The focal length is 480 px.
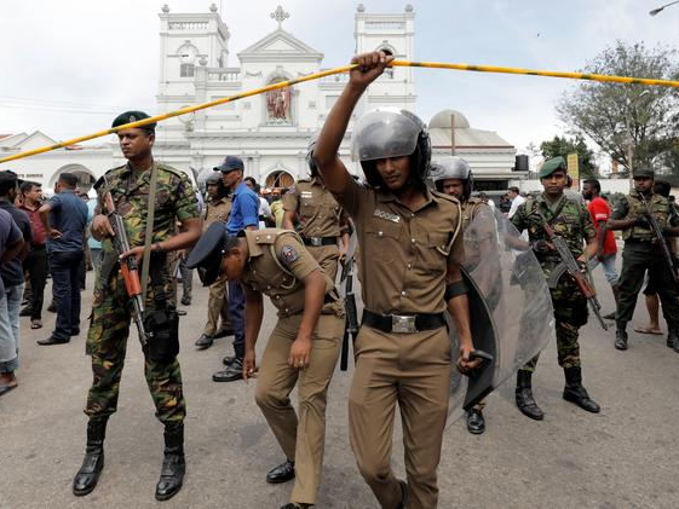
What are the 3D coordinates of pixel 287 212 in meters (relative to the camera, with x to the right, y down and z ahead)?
(-0.49, -0.41, 4.60)

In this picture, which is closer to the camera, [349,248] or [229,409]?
[349,248]

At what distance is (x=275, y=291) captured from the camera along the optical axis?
250cm

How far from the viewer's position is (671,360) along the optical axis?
4.69 meters

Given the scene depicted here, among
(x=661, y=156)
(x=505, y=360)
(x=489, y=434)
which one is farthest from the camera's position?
(x=661, y=156)

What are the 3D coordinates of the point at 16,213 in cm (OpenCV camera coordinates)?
(-308, -39, 466)

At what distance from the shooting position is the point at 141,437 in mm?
3209

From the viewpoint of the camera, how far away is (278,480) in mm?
2626

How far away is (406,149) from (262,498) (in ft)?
6.20

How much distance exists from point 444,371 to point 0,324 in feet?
12.8

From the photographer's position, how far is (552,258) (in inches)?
147

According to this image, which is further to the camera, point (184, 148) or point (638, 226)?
point (184, 148)

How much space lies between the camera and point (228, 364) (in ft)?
14.6

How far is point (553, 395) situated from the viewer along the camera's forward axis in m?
3.89

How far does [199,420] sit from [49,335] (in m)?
3.65

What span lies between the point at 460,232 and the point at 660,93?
36.6 metres

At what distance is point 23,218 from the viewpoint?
4.62m

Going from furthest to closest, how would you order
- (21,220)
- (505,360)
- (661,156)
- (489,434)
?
(661,156) → (21,220) → (489,434) → (505,360)

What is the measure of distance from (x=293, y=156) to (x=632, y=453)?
3564 centimetres

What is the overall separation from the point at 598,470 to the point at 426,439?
1.43 m

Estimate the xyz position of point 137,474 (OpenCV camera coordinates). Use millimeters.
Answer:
(-1145, 1250, 2754)

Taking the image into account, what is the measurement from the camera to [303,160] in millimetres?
36447

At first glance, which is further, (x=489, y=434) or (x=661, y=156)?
(x=661, y=156)
